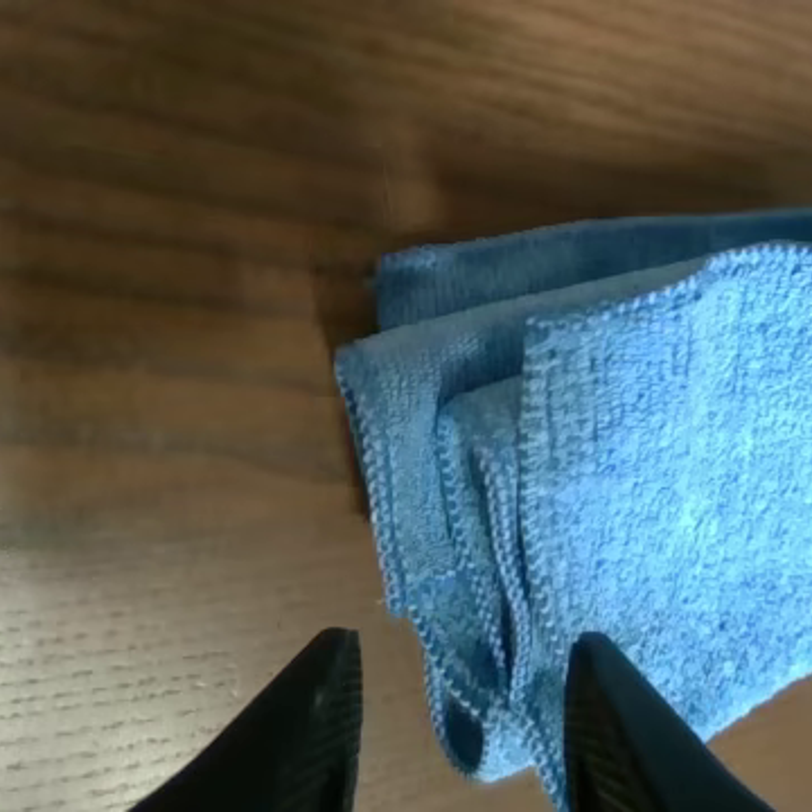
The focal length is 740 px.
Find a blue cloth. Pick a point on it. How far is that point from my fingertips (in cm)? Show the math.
Where the fingertips would meet: pixel (452, 666), depth ≈ 9.5 cm
Blue cloth: pixel (657, 393), depth ≈ 13.4 cm
Ahead = object depth - fingertip depth = 13.4 - 9.5 = 3.9 cm
Right of the fingertips ≈ 3.7 cm
Down from the fingertips ≈ -3.6 cm
Total distance = √(ahead² + right² + down²) = √(3.9² + 3.7² + (-3.6)²) = 6.5 cm
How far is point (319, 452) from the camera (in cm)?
15.4
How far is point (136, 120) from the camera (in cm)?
13.0
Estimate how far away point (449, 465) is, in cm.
14.0
